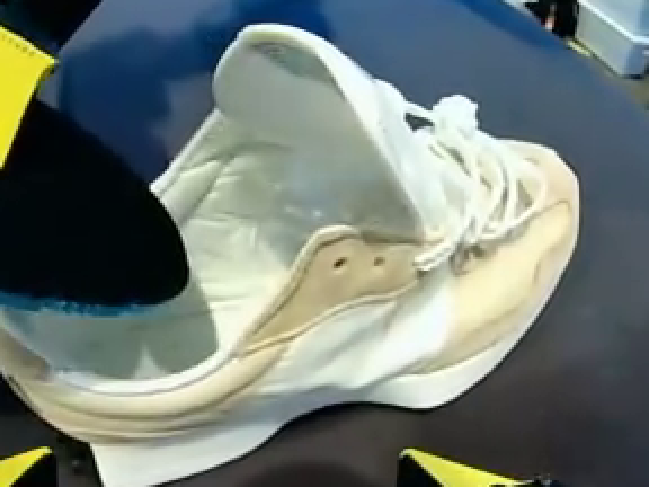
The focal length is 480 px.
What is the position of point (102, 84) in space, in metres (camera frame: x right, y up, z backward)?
(-0.199, 0.152, -0.391)

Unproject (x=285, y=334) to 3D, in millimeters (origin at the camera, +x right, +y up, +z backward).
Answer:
(-11, -27, -137)

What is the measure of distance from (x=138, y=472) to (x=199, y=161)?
0.13m

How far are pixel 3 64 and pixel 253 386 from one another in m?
0.12

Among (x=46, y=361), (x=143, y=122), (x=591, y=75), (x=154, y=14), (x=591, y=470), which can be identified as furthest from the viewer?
(x=154, y=14)

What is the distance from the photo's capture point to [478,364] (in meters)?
0.21

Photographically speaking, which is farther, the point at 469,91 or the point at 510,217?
the point at 469,91

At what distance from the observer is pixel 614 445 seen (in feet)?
0.65

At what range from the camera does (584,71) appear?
406mm

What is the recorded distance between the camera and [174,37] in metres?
0.44

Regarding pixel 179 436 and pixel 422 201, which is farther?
pixel 179 436

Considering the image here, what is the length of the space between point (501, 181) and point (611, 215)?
163mm

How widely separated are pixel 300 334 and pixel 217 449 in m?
0.08

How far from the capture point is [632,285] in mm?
257

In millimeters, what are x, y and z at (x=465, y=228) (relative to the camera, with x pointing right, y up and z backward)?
(48, 5, -157)

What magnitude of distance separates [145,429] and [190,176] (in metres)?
0.10

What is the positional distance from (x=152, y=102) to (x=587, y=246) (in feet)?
1.13

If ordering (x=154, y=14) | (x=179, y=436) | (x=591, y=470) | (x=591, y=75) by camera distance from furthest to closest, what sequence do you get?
(x=154, y=14), (x=591, y=75), (x=591, y=470), (x=179, y=436)

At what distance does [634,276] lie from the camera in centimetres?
26.1

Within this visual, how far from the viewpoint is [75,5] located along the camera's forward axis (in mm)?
157

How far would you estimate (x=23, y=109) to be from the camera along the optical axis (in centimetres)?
10.5

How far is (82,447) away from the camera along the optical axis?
0.20m

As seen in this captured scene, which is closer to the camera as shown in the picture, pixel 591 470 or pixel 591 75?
pixel 591 470
